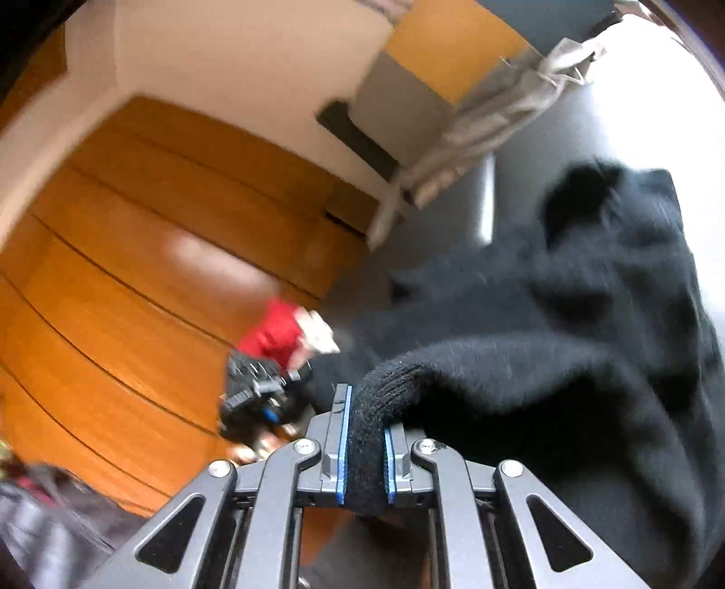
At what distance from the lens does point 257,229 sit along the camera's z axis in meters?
1.180

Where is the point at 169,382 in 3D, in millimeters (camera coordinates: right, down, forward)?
(-785, 293, 915)

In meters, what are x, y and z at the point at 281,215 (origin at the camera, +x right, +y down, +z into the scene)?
(-0.385, -0.454, 1.240)

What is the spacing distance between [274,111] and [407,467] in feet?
4.955

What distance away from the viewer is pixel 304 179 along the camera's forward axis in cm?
132.7

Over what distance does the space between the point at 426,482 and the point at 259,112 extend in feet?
5.168

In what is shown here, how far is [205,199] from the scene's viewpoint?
1096mm

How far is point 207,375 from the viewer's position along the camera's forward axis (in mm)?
990

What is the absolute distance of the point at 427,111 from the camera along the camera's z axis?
2.590 feet

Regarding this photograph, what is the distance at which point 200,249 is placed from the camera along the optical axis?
3.469ft

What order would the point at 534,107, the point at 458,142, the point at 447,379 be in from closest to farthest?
the point at 447,379 < the point at 534,107 < the point at 458,142

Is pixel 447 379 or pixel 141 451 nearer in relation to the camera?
pixel 447 379

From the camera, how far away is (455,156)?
70.4 cm

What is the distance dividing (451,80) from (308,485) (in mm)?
1061

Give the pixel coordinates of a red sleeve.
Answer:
(273, 330)

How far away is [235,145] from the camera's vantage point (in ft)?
3.929

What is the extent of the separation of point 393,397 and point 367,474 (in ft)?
0.090
